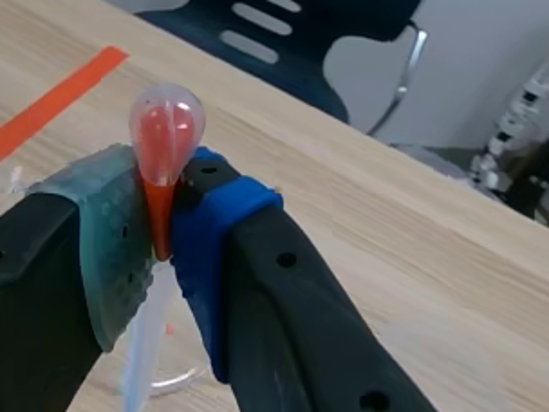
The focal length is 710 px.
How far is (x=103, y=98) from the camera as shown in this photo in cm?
52.4

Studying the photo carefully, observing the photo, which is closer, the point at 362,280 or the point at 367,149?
the point at 362,280

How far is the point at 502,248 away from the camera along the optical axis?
576 mm

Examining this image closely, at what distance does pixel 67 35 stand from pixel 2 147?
154 millimetres

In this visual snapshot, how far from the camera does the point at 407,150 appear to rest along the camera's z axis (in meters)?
1.92

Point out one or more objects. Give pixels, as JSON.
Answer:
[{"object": "clear plastic dropper", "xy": [163, 131]}]

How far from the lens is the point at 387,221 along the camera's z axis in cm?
54.5

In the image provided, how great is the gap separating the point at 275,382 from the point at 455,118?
1.93m

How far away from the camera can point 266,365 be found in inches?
3.30

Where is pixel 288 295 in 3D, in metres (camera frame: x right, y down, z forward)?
(0.001, 0.010, 0.080)

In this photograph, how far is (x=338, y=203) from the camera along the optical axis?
1.769 ft

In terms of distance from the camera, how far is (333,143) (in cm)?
59.3

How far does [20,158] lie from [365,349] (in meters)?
0.42

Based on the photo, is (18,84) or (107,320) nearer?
(107,320)

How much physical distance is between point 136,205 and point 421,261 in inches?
17.35

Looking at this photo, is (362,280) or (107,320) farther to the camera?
(362,280)

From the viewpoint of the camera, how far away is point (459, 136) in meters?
1.97

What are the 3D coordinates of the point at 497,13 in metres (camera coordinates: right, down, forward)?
(0.535, -0.463, 1.707)
